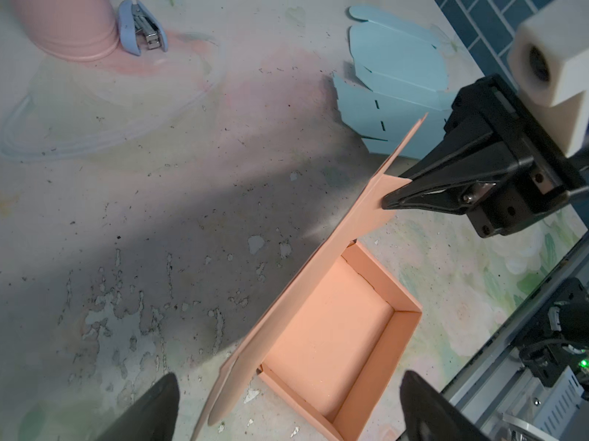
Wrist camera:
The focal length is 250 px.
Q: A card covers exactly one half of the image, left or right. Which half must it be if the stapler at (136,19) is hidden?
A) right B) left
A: B) left
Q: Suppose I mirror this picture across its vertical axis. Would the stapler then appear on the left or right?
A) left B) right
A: B) right
